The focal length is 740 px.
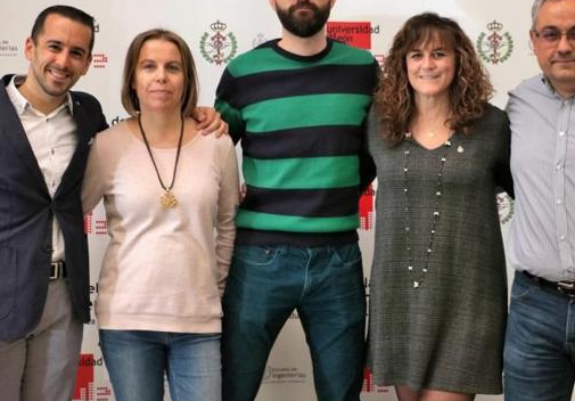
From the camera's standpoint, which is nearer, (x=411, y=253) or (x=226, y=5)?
(x=411, y=253)

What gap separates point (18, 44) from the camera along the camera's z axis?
2.87 m

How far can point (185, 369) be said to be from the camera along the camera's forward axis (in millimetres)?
2050

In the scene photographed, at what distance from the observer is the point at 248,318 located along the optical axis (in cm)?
214

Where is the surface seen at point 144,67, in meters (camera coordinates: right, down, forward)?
(-0.40, -0.37, 2.05)

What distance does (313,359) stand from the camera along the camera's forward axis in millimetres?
2208

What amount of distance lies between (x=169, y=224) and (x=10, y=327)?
0.47 metres

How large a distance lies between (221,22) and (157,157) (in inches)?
39.5

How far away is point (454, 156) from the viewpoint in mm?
1945

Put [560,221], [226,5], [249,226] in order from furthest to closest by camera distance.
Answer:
[226,5]
[249,226]
[560,221]

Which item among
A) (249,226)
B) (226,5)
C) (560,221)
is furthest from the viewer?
(226,5)

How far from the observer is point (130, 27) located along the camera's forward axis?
9.39 feet

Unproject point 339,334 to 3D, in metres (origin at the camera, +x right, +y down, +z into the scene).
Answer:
(0.15, 0.39, 2.13)

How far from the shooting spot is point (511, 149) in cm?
198

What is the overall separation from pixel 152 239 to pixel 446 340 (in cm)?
83

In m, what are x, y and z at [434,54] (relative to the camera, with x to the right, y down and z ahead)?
(0.40, -0.40, 1.99)

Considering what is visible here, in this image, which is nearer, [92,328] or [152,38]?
[152,38]

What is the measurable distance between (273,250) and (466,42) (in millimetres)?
790

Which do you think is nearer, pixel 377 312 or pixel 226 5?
pixel 377 312

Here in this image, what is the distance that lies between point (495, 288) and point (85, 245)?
1133mm

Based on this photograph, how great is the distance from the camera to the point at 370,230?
115 inches

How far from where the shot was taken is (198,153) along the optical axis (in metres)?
2.06

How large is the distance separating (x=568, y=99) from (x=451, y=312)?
2.09 feet
